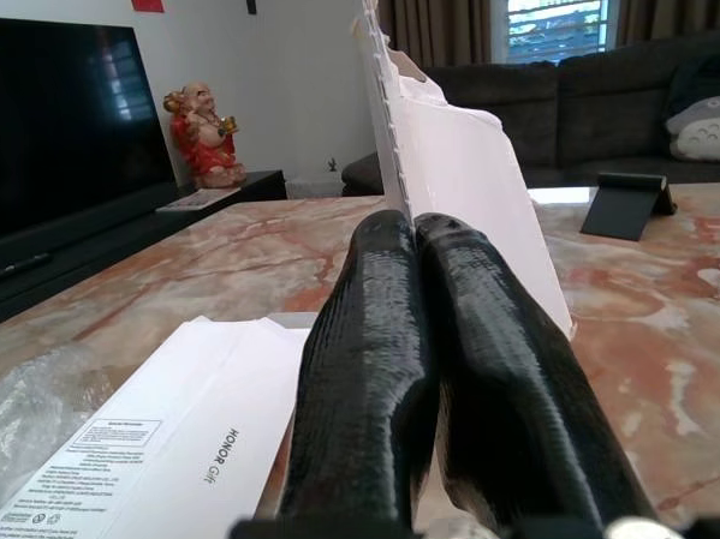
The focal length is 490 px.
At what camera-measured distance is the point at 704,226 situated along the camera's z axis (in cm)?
54.7

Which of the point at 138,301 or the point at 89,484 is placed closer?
the point at 89,484

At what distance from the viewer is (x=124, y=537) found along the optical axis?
20.3 cm

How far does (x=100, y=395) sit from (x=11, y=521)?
3.68 inches

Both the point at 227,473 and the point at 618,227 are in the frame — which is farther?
the point at 618,227

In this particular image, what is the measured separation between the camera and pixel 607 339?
37.0 cm

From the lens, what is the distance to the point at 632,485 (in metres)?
0.06

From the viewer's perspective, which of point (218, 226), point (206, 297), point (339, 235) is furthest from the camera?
point (218, 226)

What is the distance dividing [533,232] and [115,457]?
0.23 meters

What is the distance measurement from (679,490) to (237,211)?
793mm

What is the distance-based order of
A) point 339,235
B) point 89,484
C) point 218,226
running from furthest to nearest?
point 218,226
point 339,235
point 89,484

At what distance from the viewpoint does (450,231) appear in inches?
3.27

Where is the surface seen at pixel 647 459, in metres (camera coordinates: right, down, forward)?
(0.152, 0.100, 0.263)

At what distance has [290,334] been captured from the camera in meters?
0.39

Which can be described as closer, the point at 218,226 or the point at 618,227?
the point at 618,227

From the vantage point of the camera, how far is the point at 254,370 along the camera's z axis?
334 millimetres

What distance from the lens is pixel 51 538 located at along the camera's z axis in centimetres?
20.1

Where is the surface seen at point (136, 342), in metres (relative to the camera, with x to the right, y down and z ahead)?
(-0.211, 0.069, 0.458)

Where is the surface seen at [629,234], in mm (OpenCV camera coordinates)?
(293, -38, 538)

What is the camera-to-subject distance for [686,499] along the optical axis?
23.8 cm

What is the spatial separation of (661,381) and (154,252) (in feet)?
2.19

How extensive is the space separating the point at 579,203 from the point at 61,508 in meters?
0.66

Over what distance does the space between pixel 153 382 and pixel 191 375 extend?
0.02 meters
